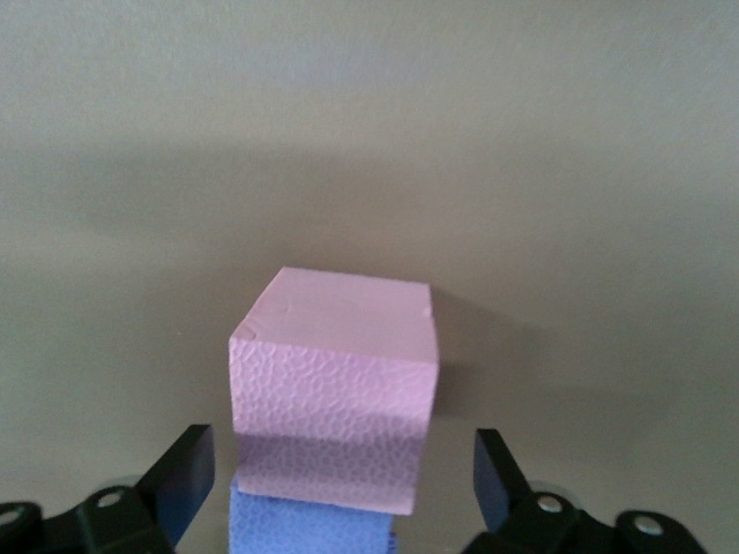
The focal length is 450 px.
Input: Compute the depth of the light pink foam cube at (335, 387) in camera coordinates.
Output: 123 mm.
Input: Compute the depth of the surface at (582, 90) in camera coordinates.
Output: 147 mm.
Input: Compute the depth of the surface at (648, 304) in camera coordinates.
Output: 173 mm.
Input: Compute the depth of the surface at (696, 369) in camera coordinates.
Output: 182 mm.
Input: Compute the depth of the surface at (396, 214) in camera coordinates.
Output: 167 mm.
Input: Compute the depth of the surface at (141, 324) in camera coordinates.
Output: 196 mm.
